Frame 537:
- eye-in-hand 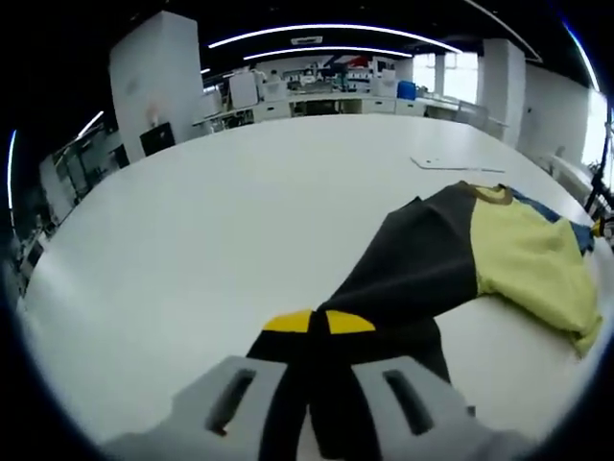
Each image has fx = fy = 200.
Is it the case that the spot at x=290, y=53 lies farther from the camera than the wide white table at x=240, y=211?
yep
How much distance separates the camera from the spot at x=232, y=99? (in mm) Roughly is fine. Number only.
1615
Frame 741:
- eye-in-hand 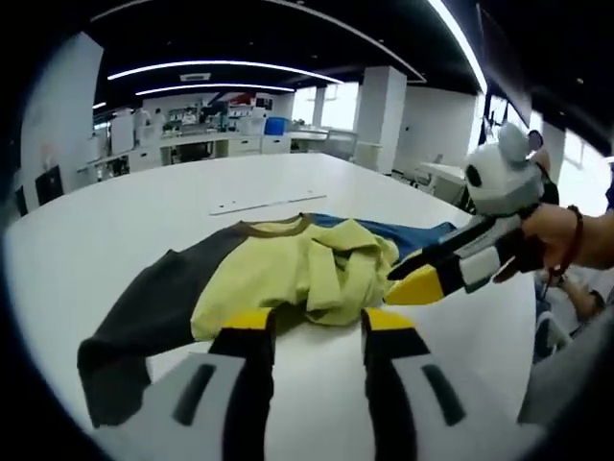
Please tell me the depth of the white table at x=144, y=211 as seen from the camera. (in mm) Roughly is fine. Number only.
344
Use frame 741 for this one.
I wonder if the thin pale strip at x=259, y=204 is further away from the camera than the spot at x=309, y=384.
yep
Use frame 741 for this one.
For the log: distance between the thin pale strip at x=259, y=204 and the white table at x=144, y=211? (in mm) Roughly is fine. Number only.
285
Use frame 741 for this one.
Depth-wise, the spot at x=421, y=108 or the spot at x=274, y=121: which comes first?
spot at x=274, y=121
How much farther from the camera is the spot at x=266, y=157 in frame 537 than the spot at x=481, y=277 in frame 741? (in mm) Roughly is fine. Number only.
323
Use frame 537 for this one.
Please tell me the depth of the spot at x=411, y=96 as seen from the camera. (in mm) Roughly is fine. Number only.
1902
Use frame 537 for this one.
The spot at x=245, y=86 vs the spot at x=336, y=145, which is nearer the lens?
spot at x=336, y=145
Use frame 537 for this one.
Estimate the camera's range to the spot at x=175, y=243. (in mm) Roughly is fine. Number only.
229
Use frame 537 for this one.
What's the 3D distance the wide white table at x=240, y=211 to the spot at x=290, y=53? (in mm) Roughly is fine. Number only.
6230
